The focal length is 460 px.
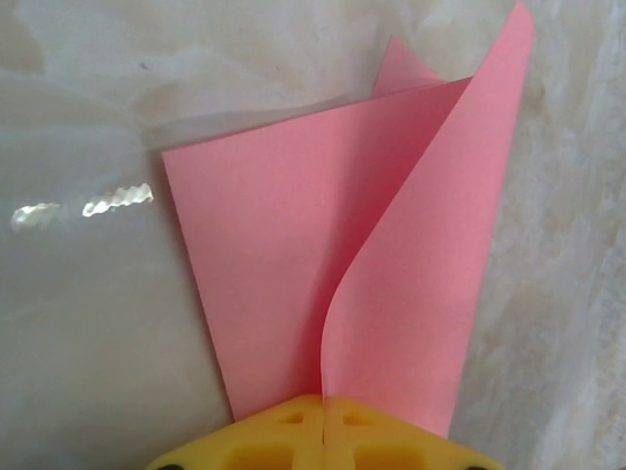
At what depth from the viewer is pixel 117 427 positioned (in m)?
0.07

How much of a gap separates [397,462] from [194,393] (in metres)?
0.04

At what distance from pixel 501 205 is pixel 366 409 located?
0.09m

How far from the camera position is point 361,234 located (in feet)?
0.31

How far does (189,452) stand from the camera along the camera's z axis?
0.07 m

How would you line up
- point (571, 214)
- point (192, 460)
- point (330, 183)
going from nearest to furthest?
point (192, 460) → point (330, 183) → point (571, 214)

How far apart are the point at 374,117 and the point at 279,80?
2.2 cm

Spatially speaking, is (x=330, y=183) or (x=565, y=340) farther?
(x=565, y=340)

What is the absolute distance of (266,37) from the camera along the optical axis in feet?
0.26

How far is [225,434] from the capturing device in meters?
0.07

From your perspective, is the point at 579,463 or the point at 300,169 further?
the point at 579,463

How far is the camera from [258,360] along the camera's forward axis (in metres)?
0.08

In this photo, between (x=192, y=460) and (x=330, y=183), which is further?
(x=330, y=183)

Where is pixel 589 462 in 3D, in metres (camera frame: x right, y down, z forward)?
(0.153, 0.126, 0.243)

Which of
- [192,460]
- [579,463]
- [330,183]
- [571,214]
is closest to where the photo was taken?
[192,460]

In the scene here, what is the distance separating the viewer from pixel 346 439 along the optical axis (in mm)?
70

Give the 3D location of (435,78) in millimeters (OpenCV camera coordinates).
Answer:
(30, -38, 112)

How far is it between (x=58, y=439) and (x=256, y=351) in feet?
0.10

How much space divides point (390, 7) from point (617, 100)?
16.9 centimetres

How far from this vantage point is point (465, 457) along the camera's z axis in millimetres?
64

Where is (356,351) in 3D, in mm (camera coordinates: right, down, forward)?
(9, 24, 95)

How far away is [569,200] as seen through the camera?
18.3 centimetres
